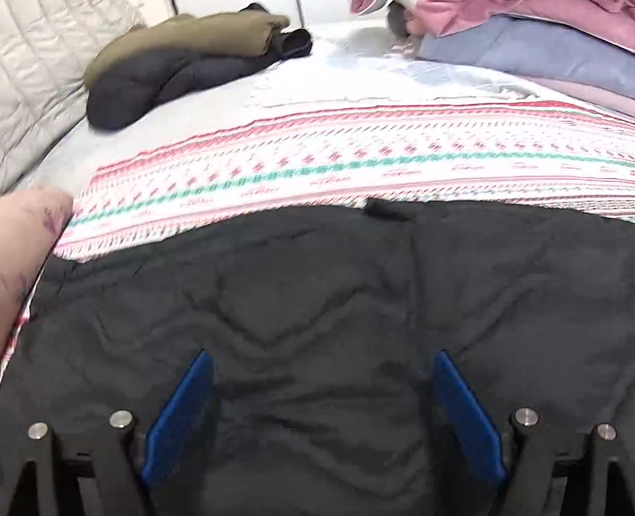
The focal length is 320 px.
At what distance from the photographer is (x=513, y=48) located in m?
0.390

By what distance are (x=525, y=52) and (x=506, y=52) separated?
39 millimetres

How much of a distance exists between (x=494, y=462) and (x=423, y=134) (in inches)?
14.85

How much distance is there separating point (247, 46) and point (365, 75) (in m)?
0.288

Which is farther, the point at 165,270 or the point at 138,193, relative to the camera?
the point at 138,193

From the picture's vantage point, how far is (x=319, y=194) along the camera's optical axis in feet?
0.997

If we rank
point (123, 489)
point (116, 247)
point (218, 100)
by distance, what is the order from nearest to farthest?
point (123, 489) → point (116, 247) → point (218, 100)

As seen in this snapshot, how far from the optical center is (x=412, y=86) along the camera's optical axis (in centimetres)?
46.0

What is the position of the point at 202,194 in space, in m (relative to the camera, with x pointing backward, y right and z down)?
(-0.333, -0.127, -0.071)

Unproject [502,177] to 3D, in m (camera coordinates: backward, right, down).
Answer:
(-0.291, 0.197, -0.088)

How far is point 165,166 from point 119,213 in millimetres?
99

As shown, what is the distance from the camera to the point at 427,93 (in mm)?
444

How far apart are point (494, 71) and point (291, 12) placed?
164.3cm

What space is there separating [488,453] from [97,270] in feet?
0.946

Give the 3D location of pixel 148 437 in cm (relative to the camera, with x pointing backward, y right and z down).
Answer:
(-6.1, -4.2, 4.3)

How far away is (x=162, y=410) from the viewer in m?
0.071

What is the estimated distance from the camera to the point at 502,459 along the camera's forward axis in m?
0.053

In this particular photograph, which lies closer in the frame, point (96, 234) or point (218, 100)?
point (96, 234)

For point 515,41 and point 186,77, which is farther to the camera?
point 186,77

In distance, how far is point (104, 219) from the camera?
0.347 metres

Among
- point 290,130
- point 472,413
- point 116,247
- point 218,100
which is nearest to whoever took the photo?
point 472,413

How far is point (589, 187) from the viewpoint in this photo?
26.7 centimetres

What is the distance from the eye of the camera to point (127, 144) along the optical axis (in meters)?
0.510
